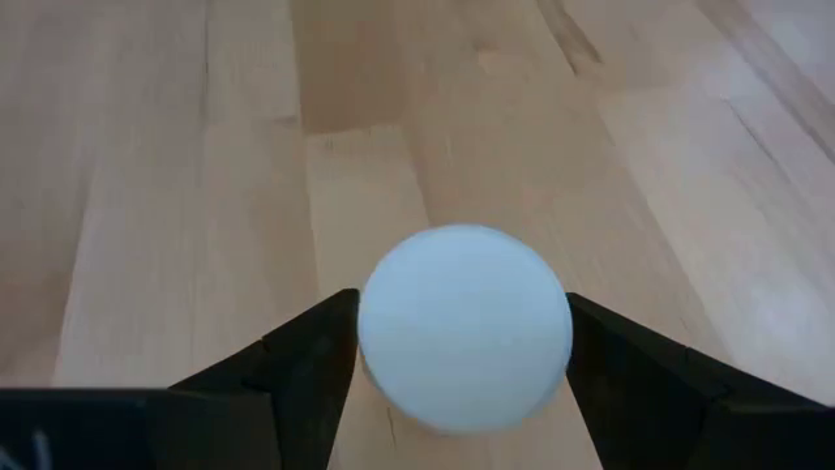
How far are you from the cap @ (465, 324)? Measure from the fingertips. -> about 2.7 cm
